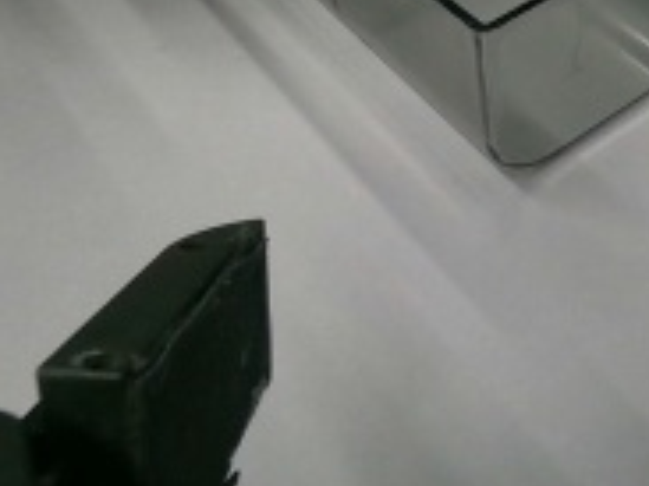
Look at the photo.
Input: how far away is the spot at pixel (370, 189) from the camera in this shot
I need it in centimetres. Return JSON.
Output: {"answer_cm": 16.6}
Input: Which one is more in the foreground, the spot at pixel (466, 246) or the spot at pixel (356, 30)? Return JSON.
Output: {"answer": "spot at pixel (466, 246)"}
Input: Tell me how much more distant the spot at pixel (118, 44) is than the spot at pixel (505, 250). I need it in centimetres. Return JSON.
Output: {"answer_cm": 6.5}
Input: Work out how far the spot at pixel (179, 221) is from the camera's viewpoint. I need it in centimetres. Return JSON.
Output: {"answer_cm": 17.3}
Input: How far are the spot at pixel (320, 313) and the spot at pixel (356, 30) from each other in centimetres? Return JSON.
Output: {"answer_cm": 7.8}
